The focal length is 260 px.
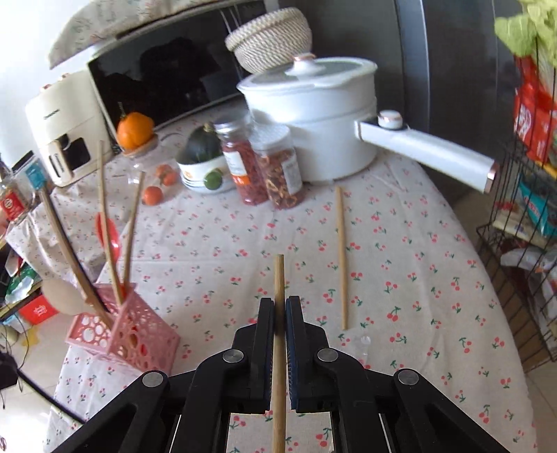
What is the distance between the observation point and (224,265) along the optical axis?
1.160ft

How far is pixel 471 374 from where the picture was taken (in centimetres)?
17.0

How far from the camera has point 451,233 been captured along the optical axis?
29.7cm

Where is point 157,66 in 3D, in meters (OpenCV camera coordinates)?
(-0.284, -0.390, 0.459)

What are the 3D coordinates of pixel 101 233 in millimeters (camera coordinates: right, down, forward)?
(-164, -1, 198)

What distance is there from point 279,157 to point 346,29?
0.488 meters

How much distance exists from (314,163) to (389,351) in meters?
0.289

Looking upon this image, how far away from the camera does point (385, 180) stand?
0.405 m

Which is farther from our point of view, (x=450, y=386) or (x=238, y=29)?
(x=238, y=29)

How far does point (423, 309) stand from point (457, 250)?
10.1 cm

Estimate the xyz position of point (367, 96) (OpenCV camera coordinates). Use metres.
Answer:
(0.132, -0.210, 0.340)

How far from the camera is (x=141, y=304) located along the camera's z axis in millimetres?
229

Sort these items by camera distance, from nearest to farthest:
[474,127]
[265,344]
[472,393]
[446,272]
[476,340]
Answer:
[265,344] < [472,393] < [476,340] < [446,272] < [474,127]

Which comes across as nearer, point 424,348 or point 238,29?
point 424,348

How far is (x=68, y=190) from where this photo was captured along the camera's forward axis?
54.8 centimetres

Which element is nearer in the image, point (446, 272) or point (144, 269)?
point (446, 272)

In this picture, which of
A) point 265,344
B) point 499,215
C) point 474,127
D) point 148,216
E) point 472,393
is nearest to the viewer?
point 265,344

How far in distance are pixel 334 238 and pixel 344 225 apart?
0.027 metres

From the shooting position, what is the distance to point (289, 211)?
403 mm

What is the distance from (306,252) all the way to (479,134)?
2.358ft

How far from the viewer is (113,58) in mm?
391

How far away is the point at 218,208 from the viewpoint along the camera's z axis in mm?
451

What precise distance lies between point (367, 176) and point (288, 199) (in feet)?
0.483
